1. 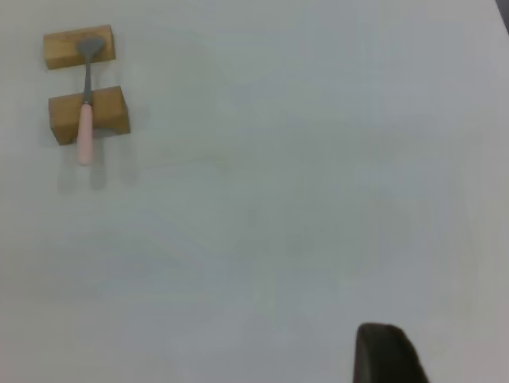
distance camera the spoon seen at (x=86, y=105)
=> 530 millimetres.
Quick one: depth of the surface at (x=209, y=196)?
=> 545 millimetres.
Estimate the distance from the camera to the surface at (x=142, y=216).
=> 535 millimetres.
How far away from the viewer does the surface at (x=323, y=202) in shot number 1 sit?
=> 542 millimetres.
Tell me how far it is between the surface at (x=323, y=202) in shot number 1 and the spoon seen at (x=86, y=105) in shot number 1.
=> 205 millimetres.
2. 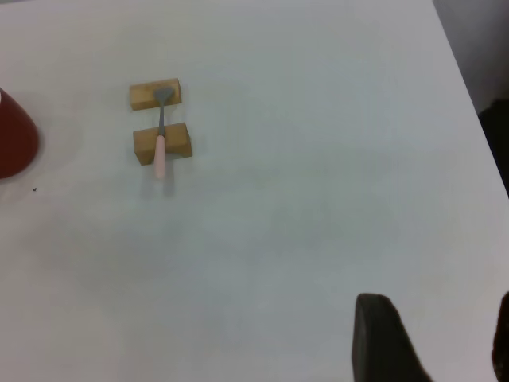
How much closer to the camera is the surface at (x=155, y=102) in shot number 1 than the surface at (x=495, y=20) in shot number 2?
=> 415 millimetres.
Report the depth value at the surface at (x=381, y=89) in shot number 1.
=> 596 millimetres.
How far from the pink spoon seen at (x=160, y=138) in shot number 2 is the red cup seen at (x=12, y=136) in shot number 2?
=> 166 millimetres.
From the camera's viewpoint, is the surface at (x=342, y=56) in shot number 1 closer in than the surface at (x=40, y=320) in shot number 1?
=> No.
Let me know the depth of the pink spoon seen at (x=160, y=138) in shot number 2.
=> 536 millimetres.
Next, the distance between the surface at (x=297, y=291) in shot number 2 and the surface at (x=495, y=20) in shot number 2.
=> 825 millimetres.
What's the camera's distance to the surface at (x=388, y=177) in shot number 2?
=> 551 millimetres.
